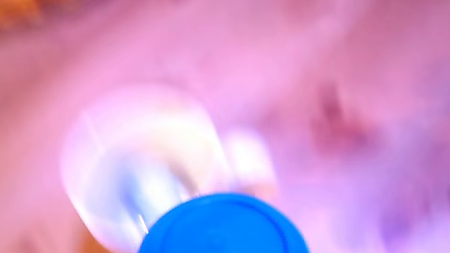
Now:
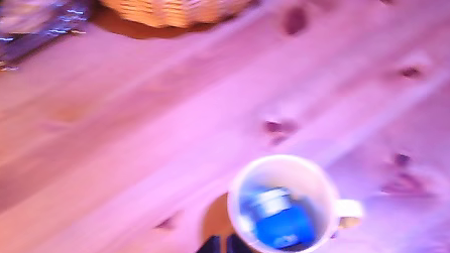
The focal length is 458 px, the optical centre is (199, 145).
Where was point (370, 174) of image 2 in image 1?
[292, 130]
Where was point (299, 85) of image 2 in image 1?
[190, 51]
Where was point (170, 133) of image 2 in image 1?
[36, 138]
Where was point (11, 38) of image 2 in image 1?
out of view
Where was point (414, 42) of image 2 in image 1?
out of view
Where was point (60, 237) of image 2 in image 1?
out of view
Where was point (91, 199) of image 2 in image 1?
out of view
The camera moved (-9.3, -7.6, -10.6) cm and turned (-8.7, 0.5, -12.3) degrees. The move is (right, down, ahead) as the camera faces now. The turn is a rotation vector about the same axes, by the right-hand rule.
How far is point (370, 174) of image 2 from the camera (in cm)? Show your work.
In image 1: (292, 130)
Lens distortion: small
Without the rotation = (292, 130) rotated by (8.7, -0.5, 12.3) degrees = (298, 80)
Disparity in y = 80 - 174 = -94 px
Pixels from centre = 80 - 145 = -65 px
Depth = (focal length * move down - pixels from centre * move ahead) / disparity = (458 * (-7.6) - (-65) * (-10.6)) / (-94) = (-3480.8 - 689) / (-94) = -4169.8 / (-94) = 44.4 cm
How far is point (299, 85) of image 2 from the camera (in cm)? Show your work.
In image 1: (190, 51)
Lens distortion: small
Without the rotation = (190, 51) rotated by (8.7, -0.5, 12.3) degrees = (214, -24)
Disparity in y = -24 - 85 = -109 px
Pixels from centre = -24 - 145 = -169 px
Depth = (focal length * move down - pixels from centre * move ahead) / disparity = (458 * (-7.6) - (-169) * (-10.6)) / (-109) = (-3480.8 - 1791.4) / (-109) = -5272.2 / (-109) = 48.4 cm
